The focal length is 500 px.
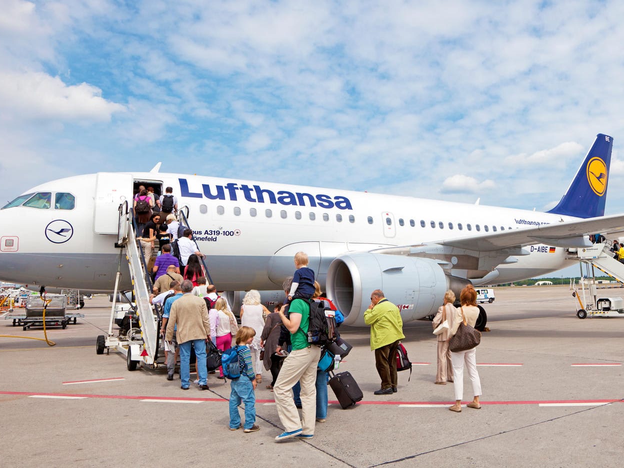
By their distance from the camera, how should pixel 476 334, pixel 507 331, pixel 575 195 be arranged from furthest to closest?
pixel 575 195 > pixel 507 331 > pixel 476 334

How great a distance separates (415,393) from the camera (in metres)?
6.23

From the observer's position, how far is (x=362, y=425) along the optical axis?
15.9 ft

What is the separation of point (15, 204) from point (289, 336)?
7.92 meters

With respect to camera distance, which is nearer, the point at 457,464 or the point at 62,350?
the point at 457,464

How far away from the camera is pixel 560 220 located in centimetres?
1908

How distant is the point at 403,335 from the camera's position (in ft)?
20.4

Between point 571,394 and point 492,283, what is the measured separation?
31.2 ft

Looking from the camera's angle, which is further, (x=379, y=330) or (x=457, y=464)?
(x=379, y=330)

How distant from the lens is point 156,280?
27.7 feet

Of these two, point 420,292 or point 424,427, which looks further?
point 420,292

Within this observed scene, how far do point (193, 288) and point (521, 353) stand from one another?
20.0 ft

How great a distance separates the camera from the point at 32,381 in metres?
7.31

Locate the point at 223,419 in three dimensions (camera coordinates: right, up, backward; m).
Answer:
(-0.90, -1.89, -5.12)

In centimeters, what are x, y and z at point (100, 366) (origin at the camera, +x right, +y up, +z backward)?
(-362, -227, -866)

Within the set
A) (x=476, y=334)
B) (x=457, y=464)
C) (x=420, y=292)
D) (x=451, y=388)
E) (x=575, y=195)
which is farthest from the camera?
(x=575, y=195)

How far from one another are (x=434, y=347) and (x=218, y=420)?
6.47 metres

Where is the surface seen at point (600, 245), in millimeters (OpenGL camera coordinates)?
(9899, -406, -16958)

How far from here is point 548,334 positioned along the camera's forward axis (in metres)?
12.5

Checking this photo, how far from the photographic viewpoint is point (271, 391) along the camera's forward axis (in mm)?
6562

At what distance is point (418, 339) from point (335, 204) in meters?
3.99

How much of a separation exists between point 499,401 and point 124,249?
8.02 metres

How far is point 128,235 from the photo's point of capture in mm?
9915
